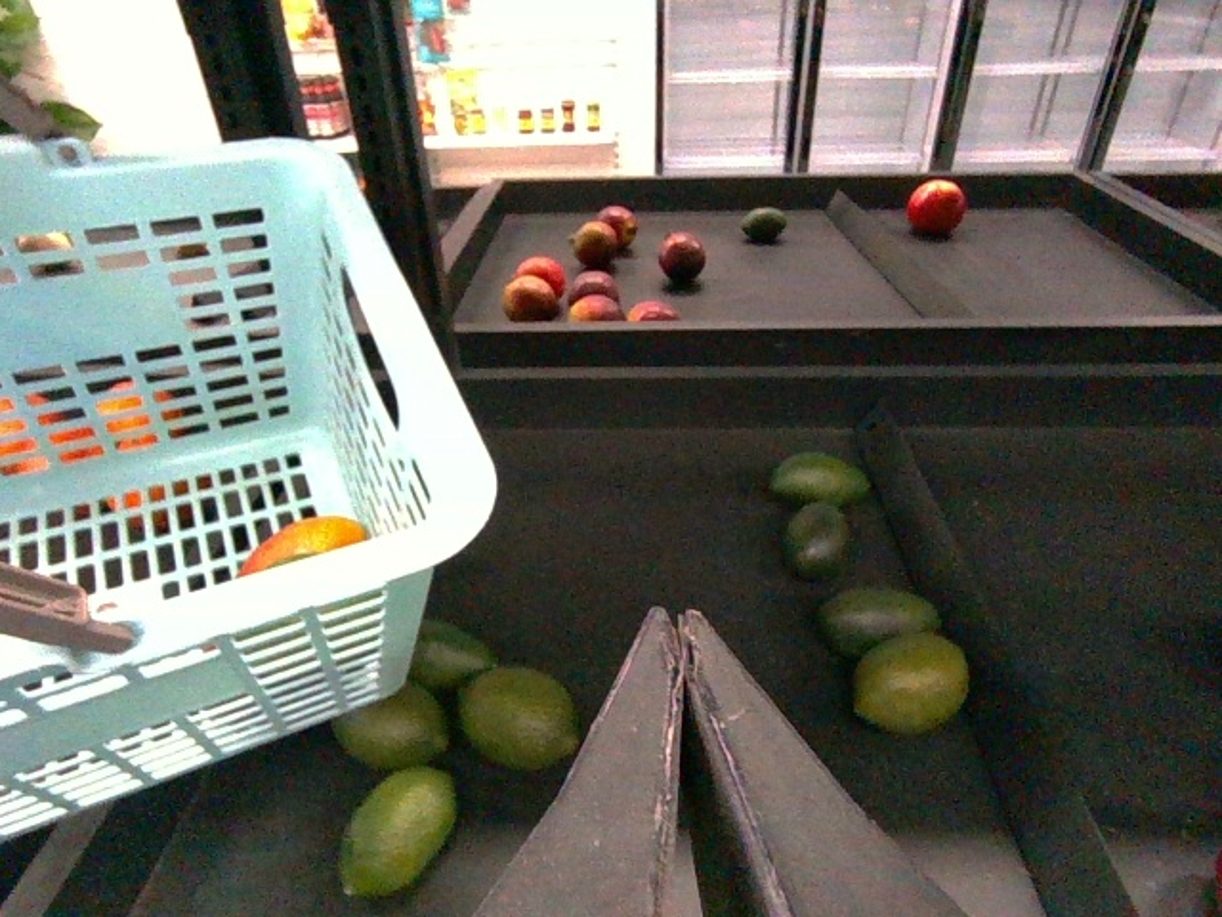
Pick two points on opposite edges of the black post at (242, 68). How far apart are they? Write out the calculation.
Real size ≈ 8.6 cm
Edge pixels: (205, 77), (289, 58)
Size in the image = √((289 − 205)² + (77 − 58)²) = 86 px
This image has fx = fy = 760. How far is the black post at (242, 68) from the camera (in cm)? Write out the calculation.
Distance from the camera = focal length × real size ÷ size in the image = 760 × 8.6 ÷ 86 = 76.0 cm
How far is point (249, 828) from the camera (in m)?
0.495
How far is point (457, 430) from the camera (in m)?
0.286
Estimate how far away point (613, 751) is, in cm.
7.2
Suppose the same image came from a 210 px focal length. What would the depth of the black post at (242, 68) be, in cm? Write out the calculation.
Distance from the camera = focal length × real size ÷ size in the image = 210 × 8.6 ÷ 86 = 21.0 cm
